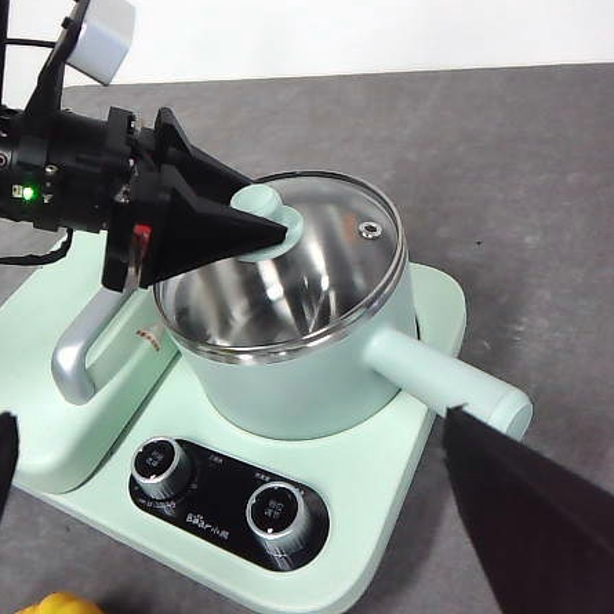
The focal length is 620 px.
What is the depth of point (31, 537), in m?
0.46
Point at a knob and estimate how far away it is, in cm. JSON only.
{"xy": [162, 465], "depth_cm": 37.9}
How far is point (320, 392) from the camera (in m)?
0.35
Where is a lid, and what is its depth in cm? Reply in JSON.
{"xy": [359, 261], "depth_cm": 34.9}
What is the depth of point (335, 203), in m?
0.38
